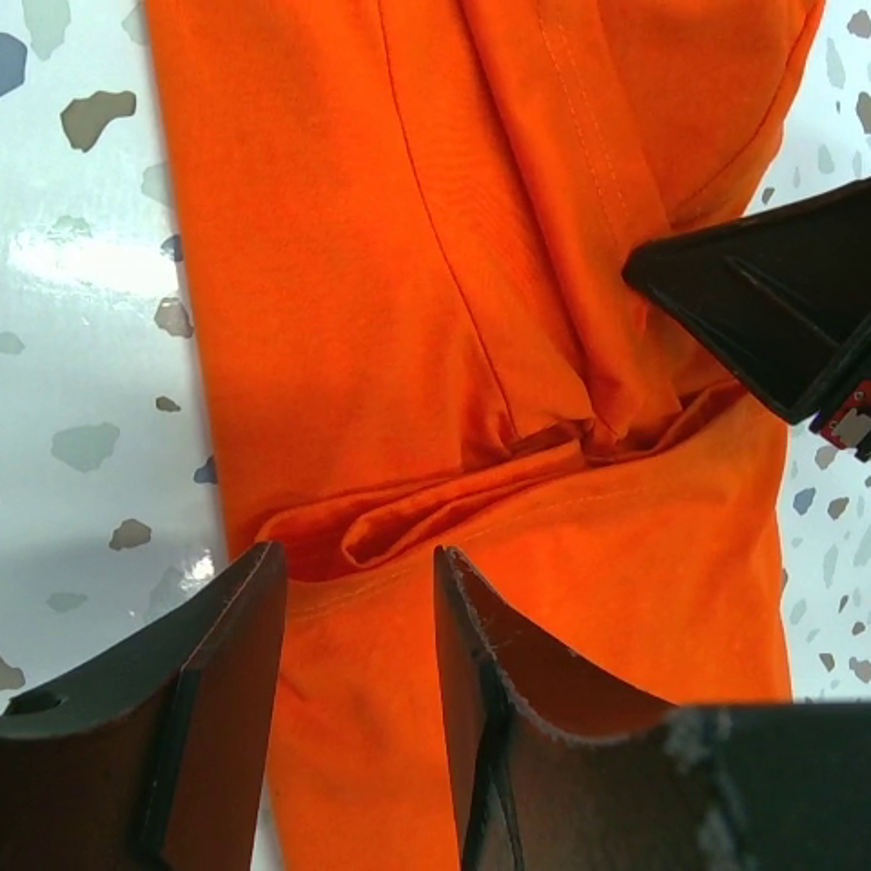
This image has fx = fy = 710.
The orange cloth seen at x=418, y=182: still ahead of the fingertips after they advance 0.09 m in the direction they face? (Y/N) Y.
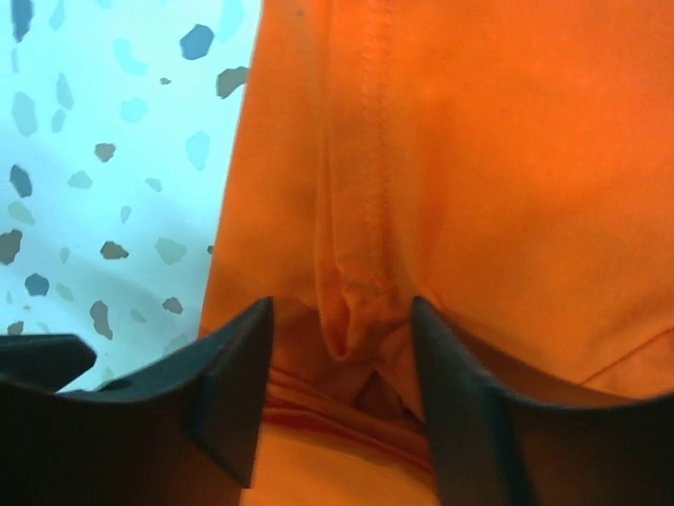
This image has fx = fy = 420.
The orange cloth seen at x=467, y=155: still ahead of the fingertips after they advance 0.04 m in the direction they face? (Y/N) N.
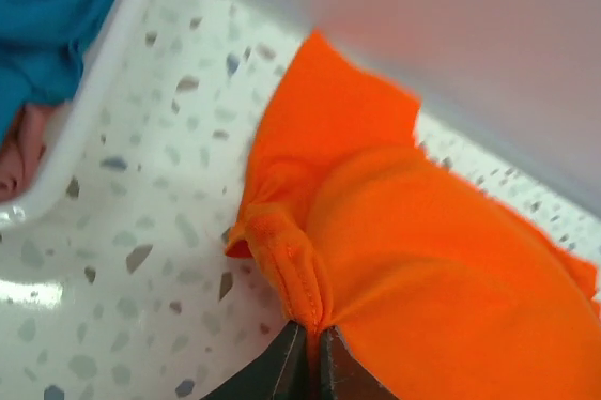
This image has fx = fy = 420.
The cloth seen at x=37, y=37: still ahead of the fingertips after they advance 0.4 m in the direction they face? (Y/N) N.
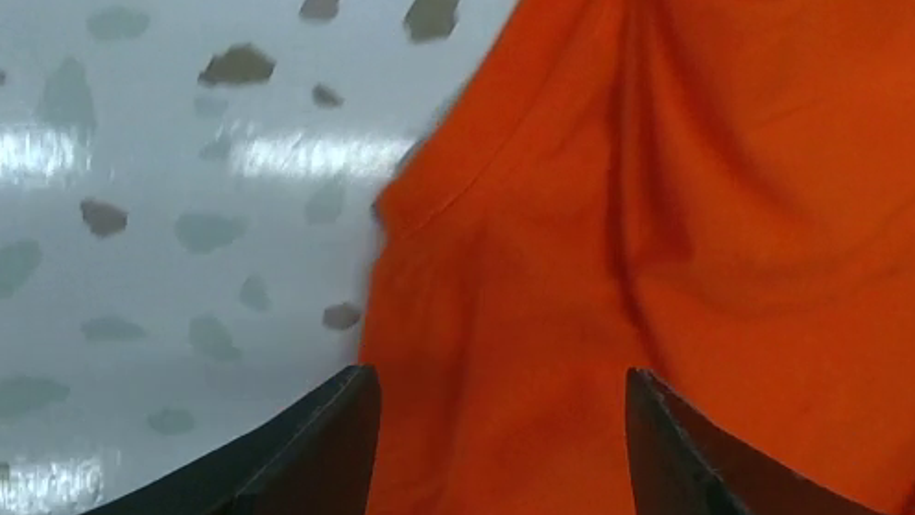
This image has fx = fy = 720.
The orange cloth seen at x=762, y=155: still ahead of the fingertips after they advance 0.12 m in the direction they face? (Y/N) N.
